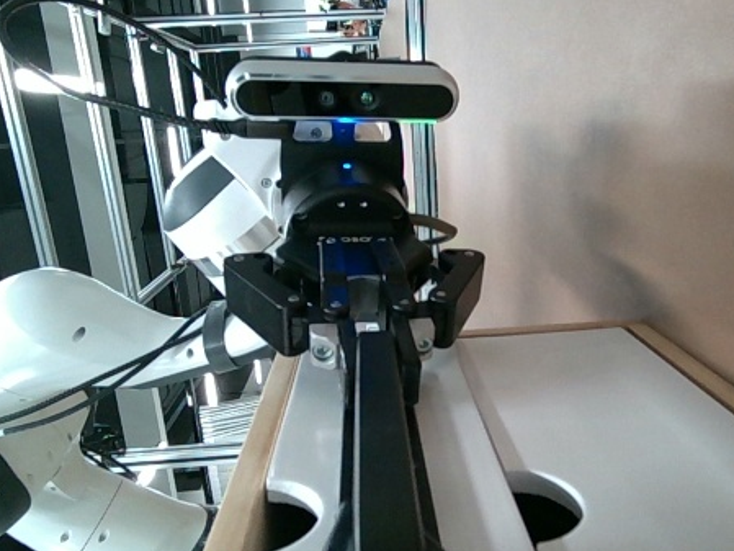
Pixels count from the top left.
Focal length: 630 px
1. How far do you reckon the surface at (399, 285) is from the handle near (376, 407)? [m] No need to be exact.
It comes to 0.08 meters.
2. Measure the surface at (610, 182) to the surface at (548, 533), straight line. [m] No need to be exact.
I'd say 0.26 meters.
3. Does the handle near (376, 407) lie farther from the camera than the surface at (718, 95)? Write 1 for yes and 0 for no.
0
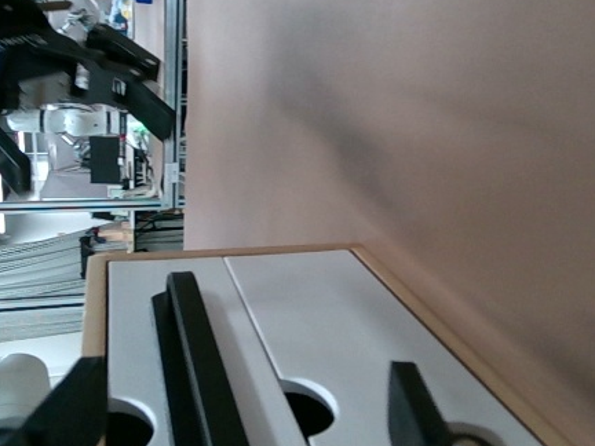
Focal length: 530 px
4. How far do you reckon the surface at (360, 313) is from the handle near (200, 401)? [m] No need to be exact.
It comes to 0.14 meters.
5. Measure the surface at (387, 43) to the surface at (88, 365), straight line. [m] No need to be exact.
I'd say 0.30 meters.
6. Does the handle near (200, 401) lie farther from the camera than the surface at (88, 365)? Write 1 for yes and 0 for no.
1
